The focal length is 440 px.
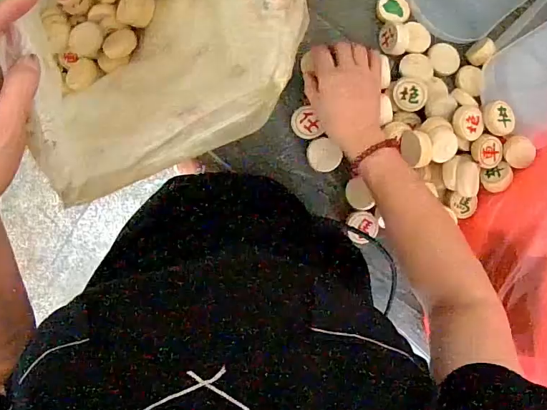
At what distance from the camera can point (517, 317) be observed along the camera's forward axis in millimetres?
417

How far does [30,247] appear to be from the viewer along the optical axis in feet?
4.527

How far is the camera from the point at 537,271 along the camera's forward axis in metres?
0.418

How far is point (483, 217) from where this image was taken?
498 mm

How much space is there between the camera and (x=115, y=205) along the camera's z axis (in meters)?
1.337

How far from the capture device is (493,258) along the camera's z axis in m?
0.461

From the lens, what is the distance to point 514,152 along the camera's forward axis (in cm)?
48.1
